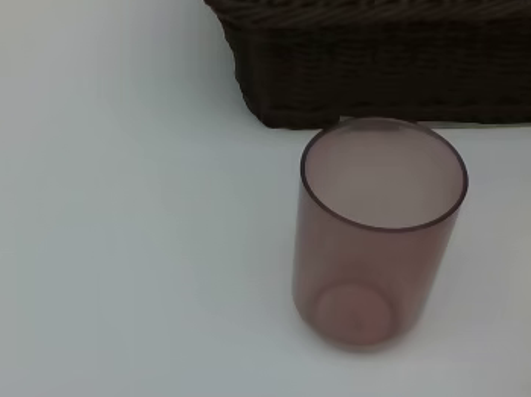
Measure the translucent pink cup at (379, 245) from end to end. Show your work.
Real size ≈ 10.5 cm
Endpoints: (373, 347), (388, 119)
Size in pixels = sqrt((388 - 373)^2 + (347 - 119)^2) = 228 px
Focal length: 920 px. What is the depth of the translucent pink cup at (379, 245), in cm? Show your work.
Depth = focal length * real size / size in pixels = 920 * 10.5 / 228 = 42.4 cm
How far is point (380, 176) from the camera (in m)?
0.406
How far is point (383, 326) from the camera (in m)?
0.417
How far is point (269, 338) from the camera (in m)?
0.443
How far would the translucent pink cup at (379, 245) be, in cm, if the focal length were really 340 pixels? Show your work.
Depth = focal length * real size / size in pixels = 340 * 10.5 / 228 = 15.7 cm
